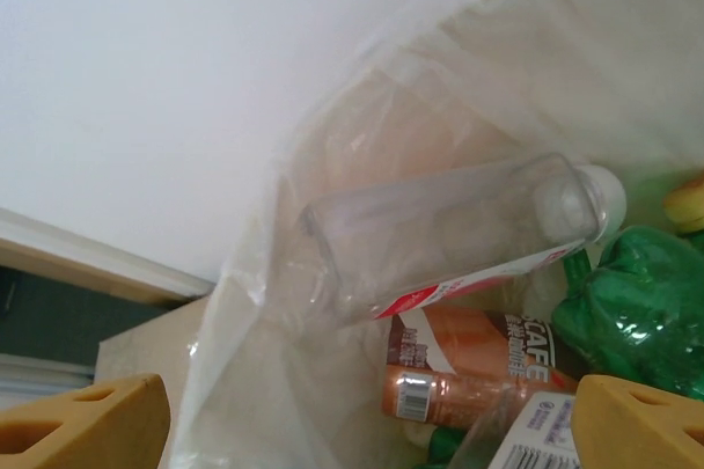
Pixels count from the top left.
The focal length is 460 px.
[request] If the photo is trimmed a little at a time from the top, which of the brown coffee bottle at (x=462, y=380) or the green bottle at (x=647, y=305) gets cut off first?
[A] the green bottle
[B] the brown coffee bottle
[reply] A
[request] If we keep only the pixel columns to the left of the brown coffee bottle at (x=462, y=380)'s center, is the liner at (x=265, y=339)'s center kept?
[A] yes
[B] no
[reply] A
[request] Would a gripper entering from the left border of the photo reach the barcode-labelled bottle at (x=526, y=449) sooner than one entering from the right border?
[A] yes
[B] no
[reply] B
[request] Suppose I mirror this picture across its horizontal axis. Would the brown coffee bottle at (x=462, y=380) then appear on the left or right?
[A] left
[B] right
[reply] B
[request] If a crop box centered on the barcode-labelled bottle at (x=526, y=449) were slid until it was centered on the liner at (x=265, y=339), would it slide left or right?
[A] right
[B] left
[reply] B
[request] If the camera had to face the green bottle at (x=647, y=305) squarely, which way would it rotate, right or left?
[A] left
[B] right
[reply] B
